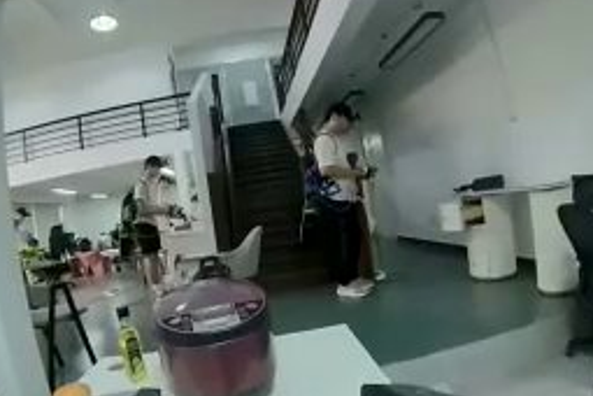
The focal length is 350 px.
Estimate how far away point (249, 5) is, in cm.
591.9
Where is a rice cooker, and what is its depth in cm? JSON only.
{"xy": [210, 345], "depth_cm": 60.3}
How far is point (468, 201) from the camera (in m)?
2.620
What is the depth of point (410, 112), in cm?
425.5
